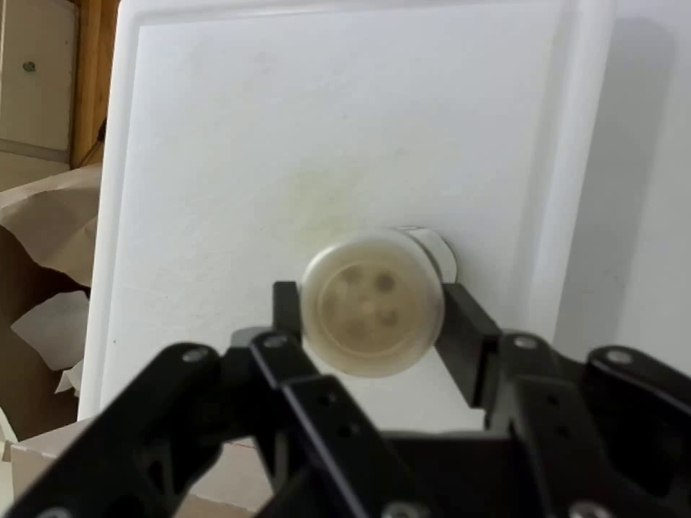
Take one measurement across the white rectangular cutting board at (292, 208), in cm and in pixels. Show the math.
True size ≈ 28.3 cm
Edge pixels: (101, 208), (576, 208)
Size in pixels = 576 − 101 = 475 px
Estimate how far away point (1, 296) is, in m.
0.600
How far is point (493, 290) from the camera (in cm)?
24.8
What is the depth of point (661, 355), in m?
0.250
